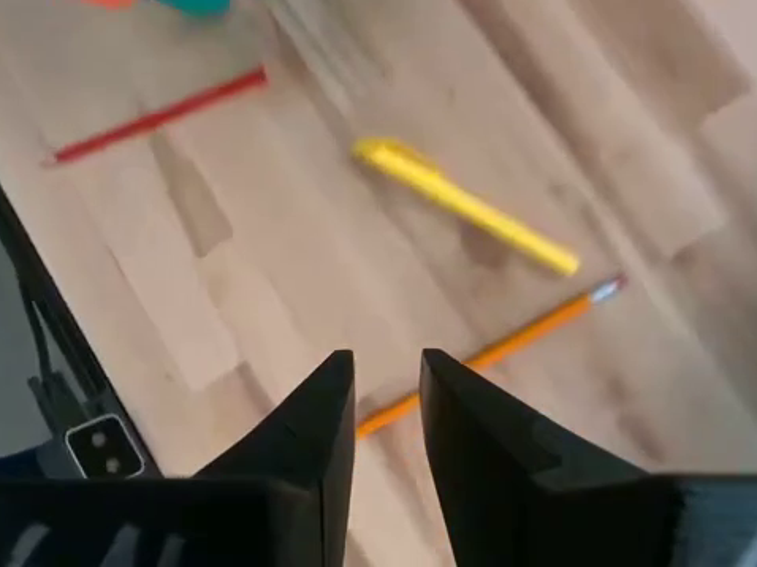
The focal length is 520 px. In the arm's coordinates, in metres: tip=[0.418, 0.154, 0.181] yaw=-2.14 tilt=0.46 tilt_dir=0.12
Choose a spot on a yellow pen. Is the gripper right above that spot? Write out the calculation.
Yellow pen: pixel (463, 203)
Going straight down, the gripper lands at: (463, 313)
Gap right in the picture ≈ 0.000 m
Gap up in the picture ≈ 0.061 m
Picture right, in the arm's axes = (cos(yaw), sin(yaw)) = (cos(-2.14), sin(-2.14)) = (-0.539, -0.842)
Picture up, in the arm's axes = (-sin(yaw), cos(yaw)) = (0.842, -0.539)
Move = gap right * picture right + gap up * picture up = 0.000 * (-0.539, -0.842) + 0.061 * (0.842, -0.539) = (0.051, -0.033) m
New position = tip + move = (0.418, 0.154) + (0.051, -0.033) = (0.469, 0.121) m
Length of the move = sqrt(0.051^2 + (-0.033)^2) = 0.061 m
Lined up (within 0.02 m)? 0.061 >= 0.02, so no
